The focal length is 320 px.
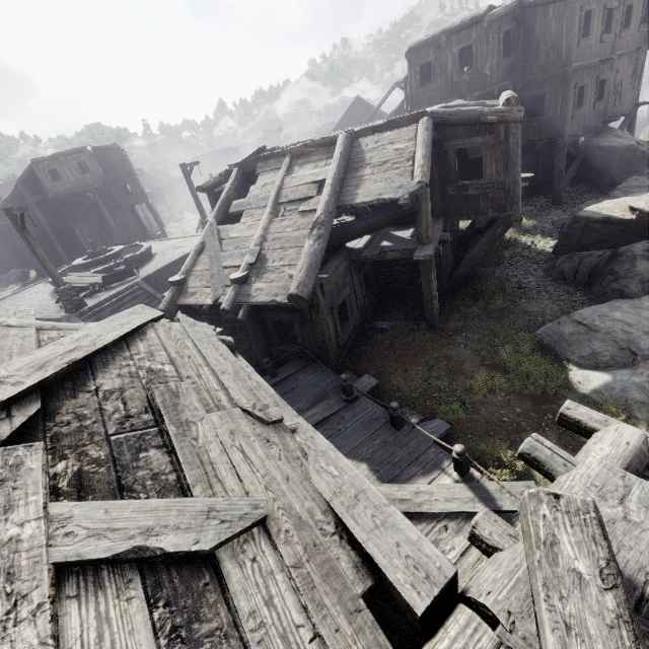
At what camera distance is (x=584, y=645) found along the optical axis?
1.47 m

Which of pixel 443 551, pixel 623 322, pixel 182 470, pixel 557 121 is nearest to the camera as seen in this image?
pixel 182 470

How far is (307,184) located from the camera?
10016 mm

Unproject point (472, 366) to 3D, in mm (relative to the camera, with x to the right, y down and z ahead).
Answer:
(3886, 1108, 8547)

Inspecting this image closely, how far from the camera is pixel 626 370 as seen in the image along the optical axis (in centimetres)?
686

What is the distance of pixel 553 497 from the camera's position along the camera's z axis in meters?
1.99

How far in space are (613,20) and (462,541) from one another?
77.5 feet

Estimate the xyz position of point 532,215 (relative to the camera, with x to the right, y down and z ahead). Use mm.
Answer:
(10395, -5438, 16188)

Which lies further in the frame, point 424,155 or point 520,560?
point 424,155

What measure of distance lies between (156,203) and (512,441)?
58.6 metres

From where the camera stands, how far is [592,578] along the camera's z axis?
164 cm

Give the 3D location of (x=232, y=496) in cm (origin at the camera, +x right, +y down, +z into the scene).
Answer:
(-71, 134, 252)

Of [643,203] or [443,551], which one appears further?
[643,203]

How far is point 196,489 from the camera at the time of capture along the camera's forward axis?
246 centimetres

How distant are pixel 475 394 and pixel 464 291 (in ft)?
15.8

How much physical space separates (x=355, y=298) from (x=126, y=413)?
28.2 ft

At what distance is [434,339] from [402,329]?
3.31 feet

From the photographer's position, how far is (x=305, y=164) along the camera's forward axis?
10.7 m

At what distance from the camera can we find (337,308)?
10383mm

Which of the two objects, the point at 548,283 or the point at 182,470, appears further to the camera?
the point at 548,283

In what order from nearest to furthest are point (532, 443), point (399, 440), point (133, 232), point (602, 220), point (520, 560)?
point (520, 560) < point (532, 443) < point (399, 440) < point (602, 220) < point (133, 232)

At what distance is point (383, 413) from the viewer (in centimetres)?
745

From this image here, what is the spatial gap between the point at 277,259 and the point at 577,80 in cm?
1712
